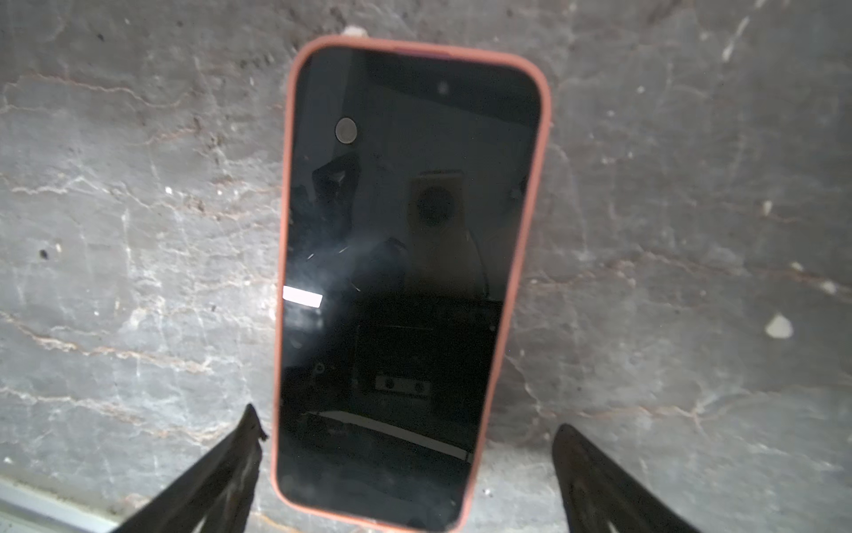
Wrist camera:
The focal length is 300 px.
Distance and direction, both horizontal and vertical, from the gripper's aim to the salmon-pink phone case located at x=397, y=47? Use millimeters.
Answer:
Left 1 millimetre, then up 103 millimetres
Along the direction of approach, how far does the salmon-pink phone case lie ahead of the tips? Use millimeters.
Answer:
Approx. 47 millimetres
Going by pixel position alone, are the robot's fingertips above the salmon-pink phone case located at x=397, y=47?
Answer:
No
